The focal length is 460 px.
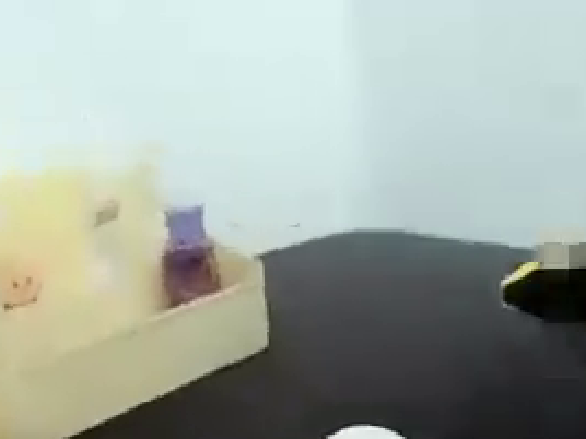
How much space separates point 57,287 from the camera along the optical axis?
324 mm

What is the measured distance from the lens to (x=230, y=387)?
285 mm

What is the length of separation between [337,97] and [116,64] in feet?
1.153

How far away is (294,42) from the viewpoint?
635mm

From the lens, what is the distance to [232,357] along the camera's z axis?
0.317 m

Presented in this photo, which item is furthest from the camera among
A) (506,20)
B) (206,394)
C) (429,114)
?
(429,114)

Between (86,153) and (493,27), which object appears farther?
(493,27)

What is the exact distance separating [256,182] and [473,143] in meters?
0.294

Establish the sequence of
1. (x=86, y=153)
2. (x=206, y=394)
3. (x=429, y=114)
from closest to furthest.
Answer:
(x=206, y=394)
(x=86, y=153)
(x=429, y=114)

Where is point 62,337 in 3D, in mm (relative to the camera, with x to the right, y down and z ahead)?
(-161, 72, 285)

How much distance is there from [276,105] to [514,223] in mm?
355

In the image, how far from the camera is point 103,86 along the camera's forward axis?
0.455 meters

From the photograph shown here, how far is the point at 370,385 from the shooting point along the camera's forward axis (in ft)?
0.886

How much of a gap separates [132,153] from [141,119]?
40 mm

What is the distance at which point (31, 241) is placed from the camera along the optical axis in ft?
1.057

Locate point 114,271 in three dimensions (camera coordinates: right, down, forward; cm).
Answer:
(-14.2, 3.6, 34.9)

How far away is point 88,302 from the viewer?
303mm

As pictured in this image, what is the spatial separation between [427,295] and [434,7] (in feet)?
1.386

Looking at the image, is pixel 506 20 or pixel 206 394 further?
pixel 506 20

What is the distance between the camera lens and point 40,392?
8.85 inches

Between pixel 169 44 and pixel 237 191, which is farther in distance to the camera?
pixel 237 191

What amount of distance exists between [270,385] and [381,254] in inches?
13.09

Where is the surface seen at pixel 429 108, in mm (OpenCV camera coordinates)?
(188, -166, 633)
